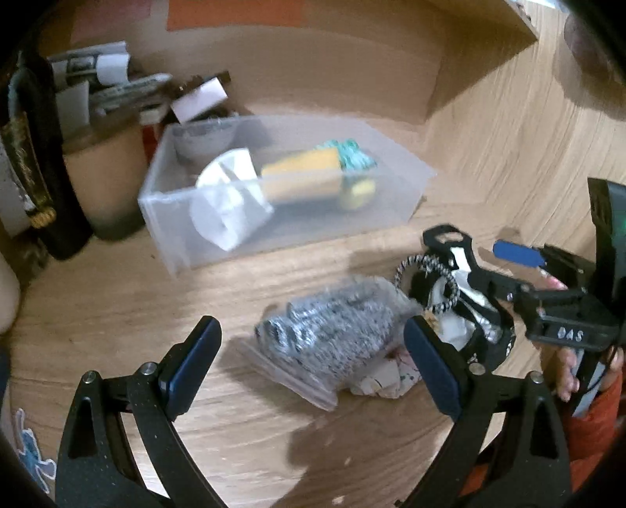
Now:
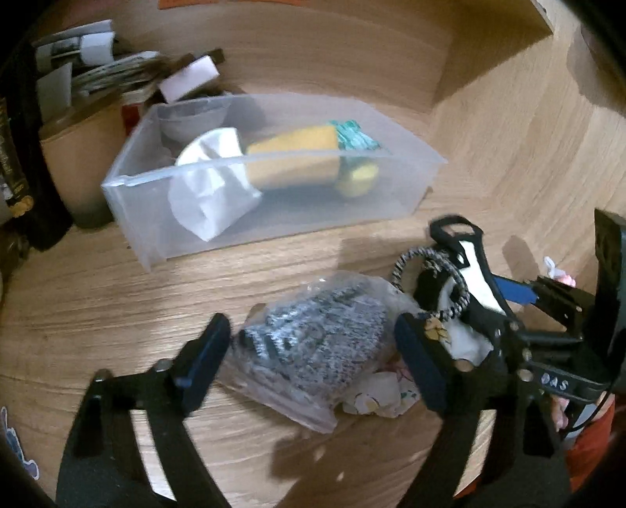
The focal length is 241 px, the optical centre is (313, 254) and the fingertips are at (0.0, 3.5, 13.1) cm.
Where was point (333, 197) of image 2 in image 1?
[337, 210]
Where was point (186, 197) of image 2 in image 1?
[209, 212]
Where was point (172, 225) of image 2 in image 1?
[196, 237]
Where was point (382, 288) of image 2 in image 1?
[384, 289]
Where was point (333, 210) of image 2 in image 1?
[338, 221]
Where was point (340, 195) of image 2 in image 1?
[343, 208]
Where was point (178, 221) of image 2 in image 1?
[202, 233]
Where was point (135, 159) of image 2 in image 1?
[160, 177]
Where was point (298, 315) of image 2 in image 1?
[316, 313]
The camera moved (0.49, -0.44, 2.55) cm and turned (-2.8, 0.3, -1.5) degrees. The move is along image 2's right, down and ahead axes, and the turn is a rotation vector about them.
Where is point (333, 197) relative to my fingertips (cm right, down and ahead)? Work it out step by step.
Same point in image 1: (337, 210)
Lens distortion: small
With the camera's turn undone = (337, 210) rotated by (2.8, -0.3, 1.5) degrees = (337, 198)
Parallax in x = 337 - 333 = 4 px, too small to triangulate
Estimated depth ~ 17.2 cm
Right of the camera = (x - centre x) * depth / focal length = (333 - 313) * 17.2 / 241 = 1.4 cm
Down from the camera = (y - centre y) * depth / focal length = (197 - 254) * 17.2 / 241 = -4.1 cm
Offset = (right, down, depth) - fingertips = (1.4, -4.1, 17.2) - (0.0, 3.5, 13.1) = (1.4, -7.6, 4.1) cm
Between the fingers? no
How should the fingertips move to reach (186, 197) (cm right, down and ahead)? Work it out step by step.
Same point in image 1: (209, 212)
Lens distortion: too large to triangulate
Estimated depth ~ 12.0 cm
Right of the camera ~ -7.2 cm
Down from the camera ~ -3.2 cm
Offset = (right, down, depth) - fingertips = (-7.2, -3.2, 12.0) - (0.0, 3.5, 13.1) = (-7.2, -6.7, -1.1) cm
Between the fingers? no
